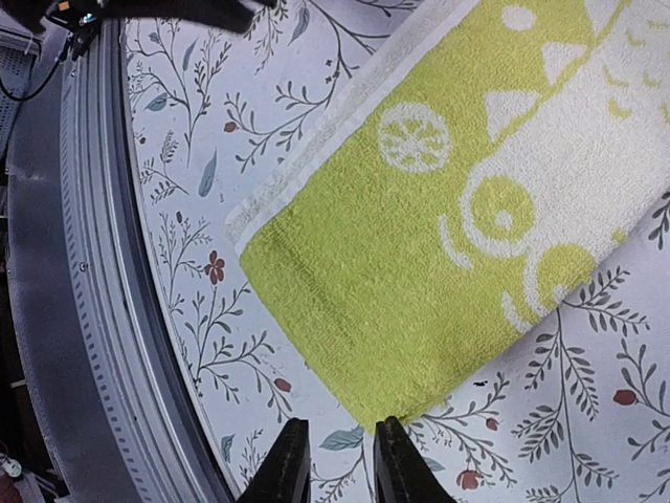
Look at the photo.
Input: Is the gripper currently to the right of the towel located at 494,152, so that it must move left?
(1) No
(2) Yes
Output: 1
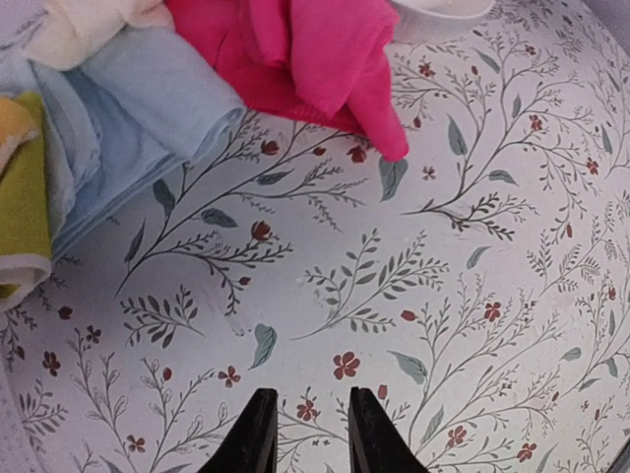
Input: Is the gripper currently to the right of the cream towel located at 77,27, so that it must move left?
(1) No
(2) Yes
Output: 2
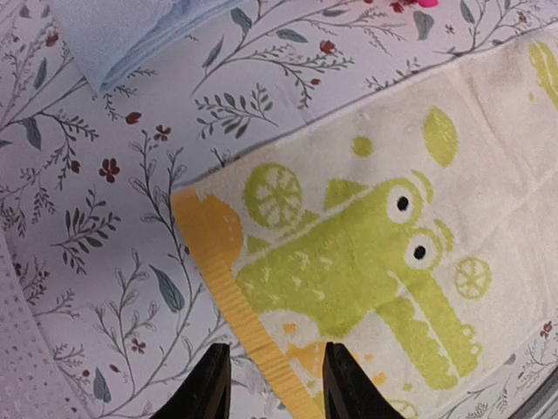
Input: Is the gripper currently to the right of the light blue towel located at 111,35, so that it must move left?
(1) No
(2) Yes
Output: 2
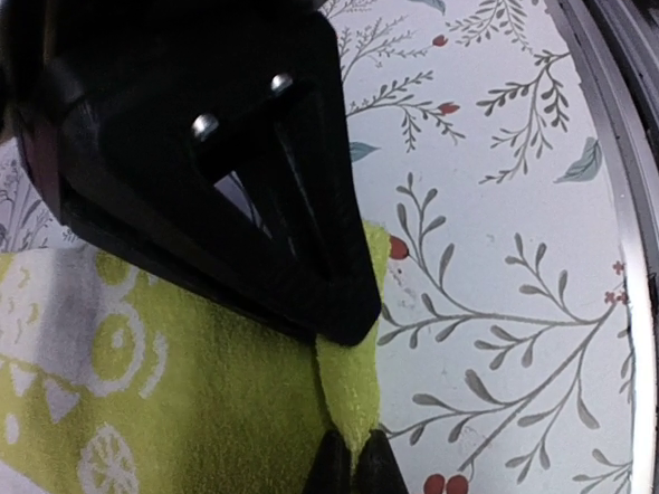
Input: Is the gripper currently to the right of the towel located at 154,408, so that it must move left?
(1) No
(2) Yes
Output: 2
